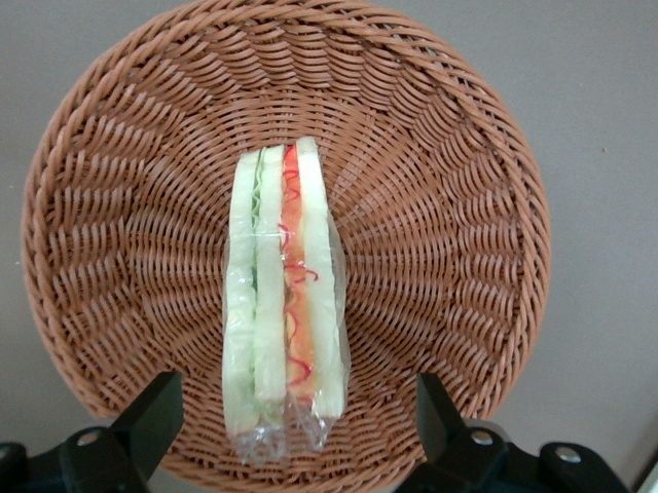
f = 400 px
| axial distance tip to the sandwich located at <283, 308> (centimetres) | 1.3 |
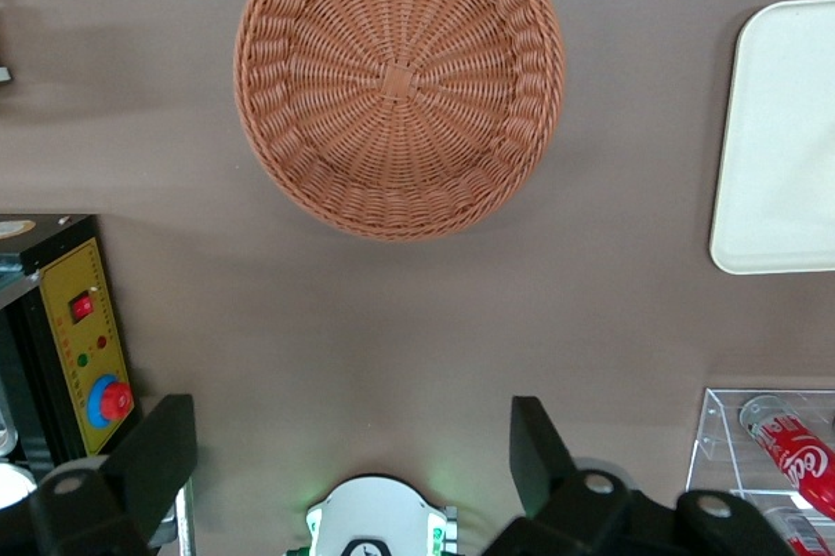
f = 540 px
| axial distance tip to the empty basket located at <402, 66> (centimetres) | 37.6 |
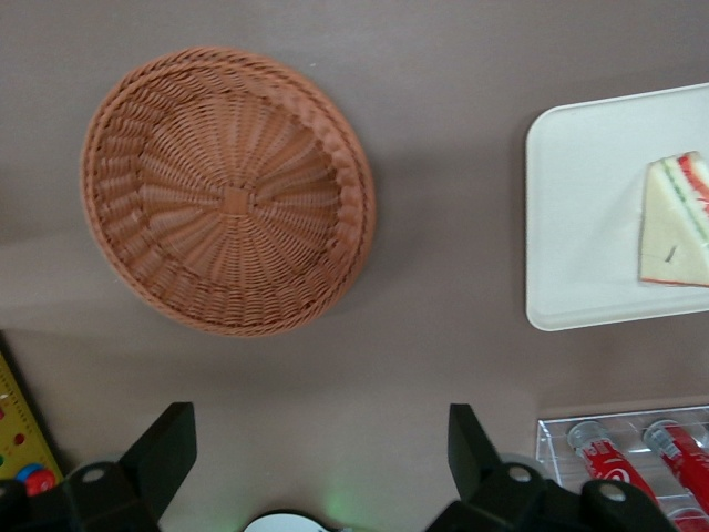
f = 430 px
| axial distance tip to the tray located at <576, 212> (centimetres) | 33.5 |
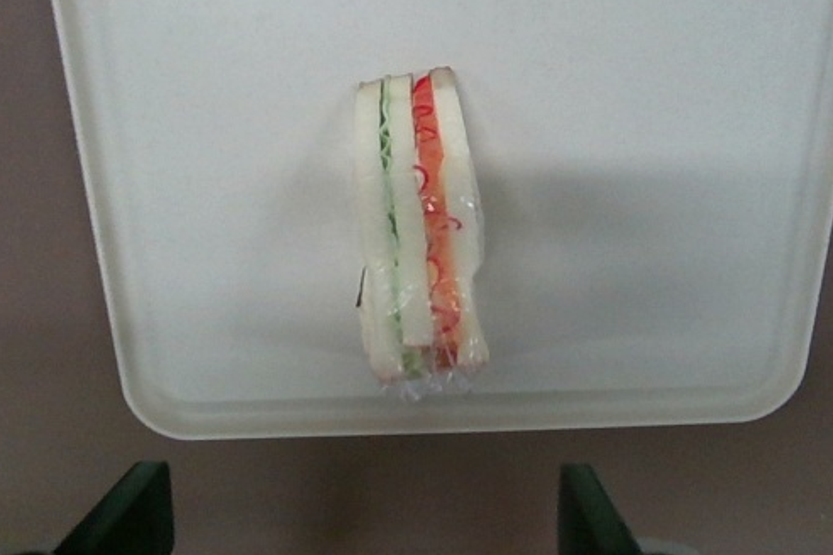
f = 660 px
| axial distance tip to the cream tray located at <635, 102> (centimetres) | 17.8 |
